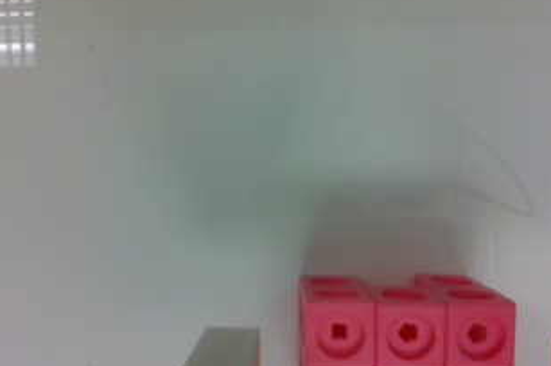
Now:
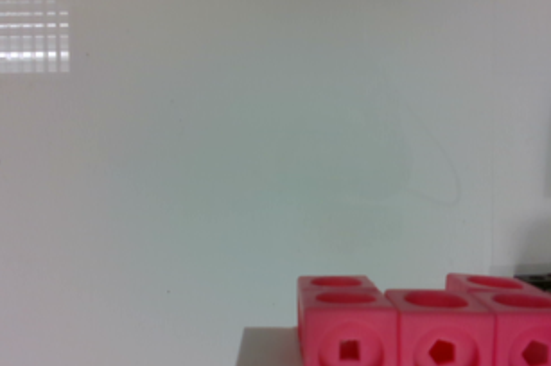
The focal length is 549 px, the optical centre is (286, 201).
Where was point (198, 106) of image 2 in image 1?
[137, 60]
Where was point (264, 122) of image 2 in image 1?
[250, 85]
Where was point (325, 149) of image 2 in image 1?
[353, 128]
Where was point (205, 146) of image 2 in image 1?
[152, 127]
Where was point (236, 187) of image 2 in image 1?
[206, 195]
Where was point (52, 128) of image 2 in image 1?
out of view
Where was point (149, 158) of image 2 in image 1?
[58, 150]
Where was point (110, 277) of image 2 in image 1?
[0, 350]
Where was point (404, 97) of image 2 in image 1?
[482, 37]
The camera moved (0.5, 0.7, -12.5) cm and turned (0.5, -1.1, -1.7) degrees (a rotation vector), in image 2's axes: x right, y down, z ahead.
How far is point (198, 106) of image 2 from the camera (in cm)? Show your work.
Match in image 1: (137, 60)
Lens distortion: small
Without the rotation = (137, 60) rotated by (-0.5, 1.1, 1.7) degrees = (153, 62)
Shift in x = 153 - 198 = -45 px
Pixels from centre = 153 - 286 = -133 px
Depth = (focal length · move right - pixels from centre · move ahead) / shift = (549 · 0.5 - (-133) · (-12.5)) / (-45) = (274.5 - 1662.5) / (-45) = -1388 / (-45) = 30.8 cm
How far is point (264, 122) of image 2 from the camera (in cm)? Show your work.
Match in image 1: (250, 85)
Lens distortion: small
Without the rotation = (250, 85) rotated by (-0.5, 1.1, 1.7) degrees = (264, 89)
Shift in y = 89 - 122 = -33 px
Pixels from centre = 89 - 201 = -112 px
Depth = (focal length · move down - pixels from centre · move ahead) / shift = (549 · 0.7 - (-112) · (-12.5)) / (-33) = (384.3 - 1400) / (-33) = -1015.7 / (-33) = 30.8 cm
